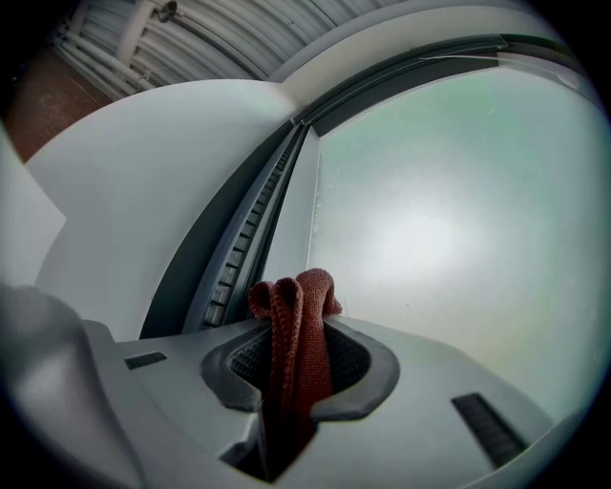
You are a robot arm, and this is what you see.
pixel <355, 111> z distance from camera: 34.2 cm
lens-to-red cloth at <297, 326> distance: 7.5 cm
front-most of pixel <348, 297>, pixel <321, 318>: pixel <321, 318>
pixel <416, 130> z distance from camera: 16.6 cm
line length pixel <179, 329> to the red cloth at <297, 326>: 8.9 cm
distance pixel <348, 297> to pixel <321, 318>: 4.1 cm
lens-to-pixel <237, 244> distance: 10.7 cm
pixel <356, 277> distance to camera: 11.9 cm
